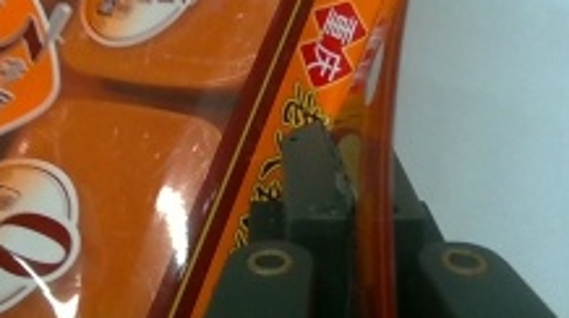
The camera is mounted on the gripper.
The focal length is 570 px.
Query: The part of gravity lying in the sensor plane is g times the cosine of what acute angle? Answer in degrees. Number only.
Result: 67
